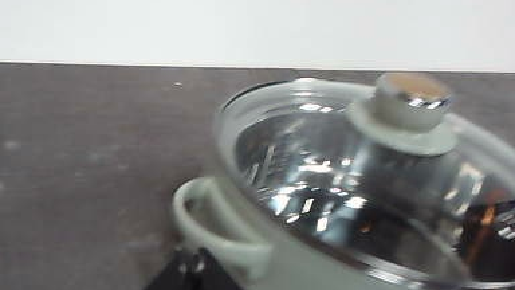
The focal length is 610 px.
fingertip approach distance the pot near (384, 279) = 14.8 cm.
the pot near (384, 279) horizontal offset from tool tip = 9.6 cm to the right.
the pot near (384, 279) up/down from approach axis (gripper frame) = 9.9 cm down.
